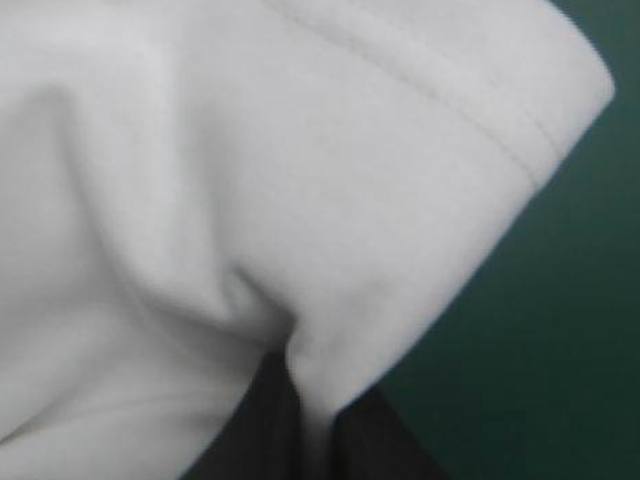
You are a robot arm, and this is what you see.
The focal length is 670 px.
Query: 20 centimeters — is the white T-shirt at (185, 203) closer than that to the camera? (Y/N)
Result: Y.
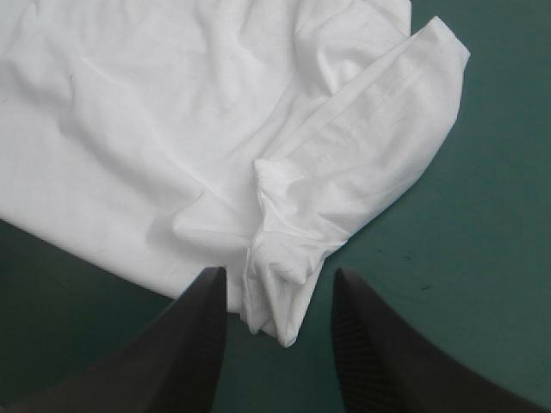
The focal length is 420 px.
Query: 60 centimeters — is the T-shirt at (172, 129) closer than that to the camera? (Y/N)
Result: Y.
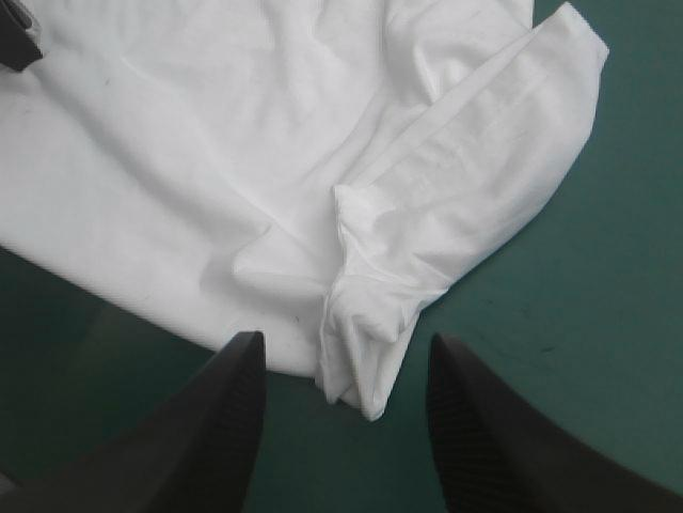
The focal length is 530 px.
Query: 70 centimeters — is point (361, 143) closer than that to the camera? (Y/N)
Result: Y.
